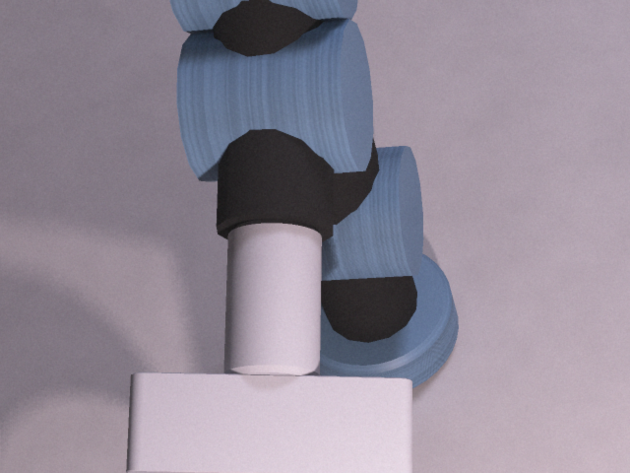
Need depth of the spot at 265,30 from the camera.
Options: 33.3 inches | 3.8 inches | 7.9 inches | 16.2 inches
33.3 inches
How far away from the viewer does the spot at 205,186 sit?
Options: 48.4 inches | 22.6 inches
48.4 inches
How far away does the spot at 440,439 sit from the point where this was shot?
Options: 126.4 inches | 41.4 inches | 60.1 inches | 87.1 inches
41.4 inches
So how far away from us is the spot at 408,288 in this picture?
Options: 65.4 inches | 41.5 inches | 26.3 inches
41.5 inches
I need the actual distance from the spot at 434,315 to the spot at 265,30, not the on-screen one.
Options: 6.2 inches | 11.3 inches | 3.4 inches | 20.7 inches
11.3 inches
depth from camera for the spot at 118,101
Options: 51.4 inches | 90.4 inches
51.4 inches
